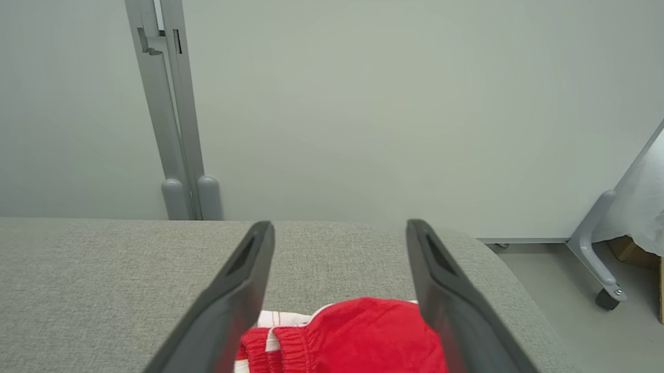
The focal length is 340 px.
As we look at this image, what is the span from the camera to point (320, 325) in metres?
0.204

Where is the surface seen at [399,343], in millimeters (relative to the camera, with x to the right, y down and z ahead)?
(45, 103, 214)

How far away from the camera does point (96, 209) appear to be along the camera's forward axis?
1.921 ft

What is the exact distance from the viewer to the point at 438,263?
0.293 feet

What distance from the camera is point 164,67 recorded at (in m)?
0.478

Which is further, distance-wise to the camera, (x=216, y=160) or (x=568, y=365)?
(x=216, y=160)

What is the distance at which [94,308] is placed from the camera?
22.9 centimetres

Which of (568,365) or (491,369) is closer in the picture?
(491,369)

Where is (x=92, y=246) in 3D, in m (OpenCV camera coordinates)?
(-0.208, 0.052, 0.280)

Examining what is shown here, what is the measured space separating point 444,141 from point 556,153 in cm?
24.4

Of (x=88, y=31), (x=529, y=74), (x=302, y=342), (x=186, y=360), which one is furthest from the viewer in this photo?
(x=529, y=74)

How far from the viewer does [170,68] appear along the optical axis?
1.574ft

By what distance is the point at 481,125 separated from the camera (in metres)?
0.592

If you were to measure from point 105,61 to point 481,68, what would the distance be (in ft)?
1.797

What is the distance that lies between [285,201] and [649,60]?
67.3cm

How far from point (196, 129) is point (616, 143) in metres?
0.795

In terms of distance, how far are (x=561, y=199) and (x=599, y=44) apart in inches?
13.79

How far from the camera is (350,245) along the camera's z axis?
0.329 metres

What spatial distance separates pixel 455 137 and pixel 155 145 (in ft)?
1.668

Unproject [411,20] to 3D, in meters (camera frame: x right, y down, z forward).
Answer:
(0.111, -0.231, 0.474)

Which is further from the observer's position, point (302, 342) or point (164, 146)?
point (164, 146)

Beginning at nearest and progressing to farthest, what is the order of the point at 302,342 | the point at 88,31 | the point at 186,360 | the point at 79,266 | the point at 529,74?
the point at 186,360, the point at 302,342, the point at 79,266, the point at 88,31, the point at 529,74

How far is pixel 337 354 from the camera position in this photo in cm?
20.0
